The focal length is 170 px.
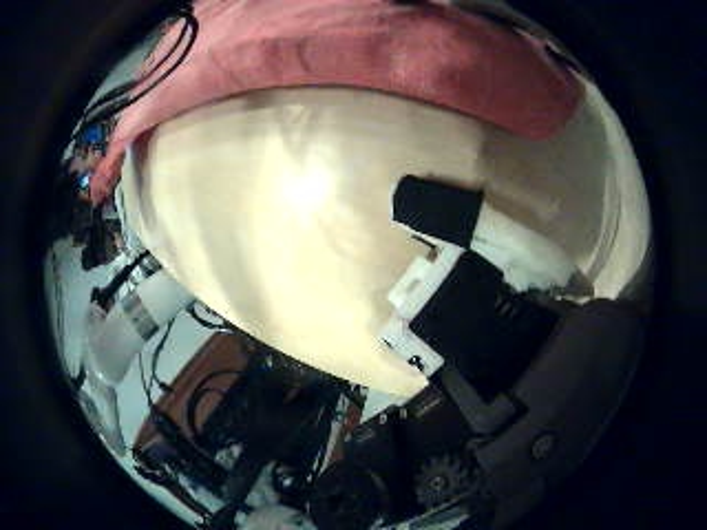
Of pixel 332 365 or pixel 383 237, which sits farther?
pixel 332 365

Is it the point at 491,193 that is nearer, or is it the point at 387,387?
the point at 491,193

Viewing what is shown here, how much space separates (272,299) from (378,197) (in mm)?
101

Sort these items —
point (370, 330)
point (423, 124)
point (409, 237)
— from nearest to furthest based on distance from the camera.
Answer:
point (423, 124)
point (409, 237)
point (370, 330)

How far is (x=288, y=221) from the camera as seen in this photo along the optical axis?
0.08m

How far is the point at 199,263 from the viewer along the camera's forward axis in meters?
0.13

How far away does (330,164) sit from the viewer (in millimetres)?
59

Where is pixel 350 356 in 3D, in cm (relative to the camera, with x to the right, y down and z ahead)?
(0.1, 7.7, 12.2)

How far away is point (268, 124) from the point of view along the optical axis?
5.6 centimetres

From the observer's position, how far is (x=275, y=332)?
5.58 inches

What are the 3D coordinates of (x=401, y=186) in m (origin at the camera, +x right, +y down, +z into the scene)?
(0.018, -0.026, 0.054)

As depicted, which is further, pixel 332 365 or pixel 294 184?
pixel 332 365

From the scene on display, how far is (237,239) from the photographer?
0.314 feet

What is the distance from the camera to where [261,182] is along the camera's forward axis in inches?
2.80

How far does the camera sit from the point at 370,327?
3.85 inches

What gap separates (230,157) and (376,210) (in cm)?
8.3

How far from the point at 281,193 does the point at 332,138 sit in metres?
0.03

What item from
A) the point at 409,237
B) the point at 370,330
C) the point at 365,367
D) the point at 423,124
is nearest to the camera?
the point at 423,124

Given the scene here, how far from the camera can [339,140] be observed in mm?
54

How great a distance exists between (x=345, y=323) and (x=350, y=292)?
0.03 metres

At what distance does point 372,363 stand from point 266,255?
112mm

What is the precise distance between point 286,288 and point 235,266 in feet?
0.16

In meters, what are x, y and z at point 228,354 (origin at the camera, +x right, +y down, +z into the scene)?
(-1.045, 0.819, 1.130)
